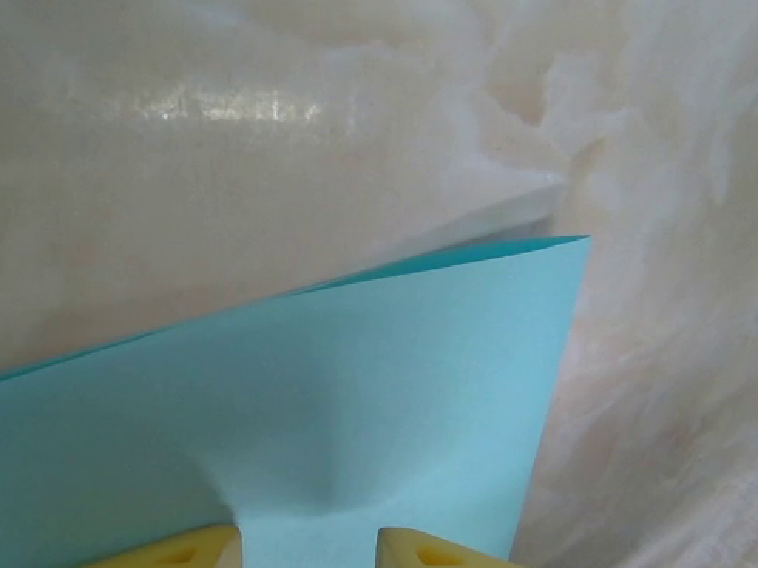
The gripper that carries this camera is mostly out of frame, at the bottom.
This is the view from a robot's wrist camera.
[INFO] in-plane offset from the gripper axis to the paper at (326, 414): Right: 3 mm and up: 22 mm
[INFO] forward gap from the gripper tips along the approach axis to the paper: 7 mm
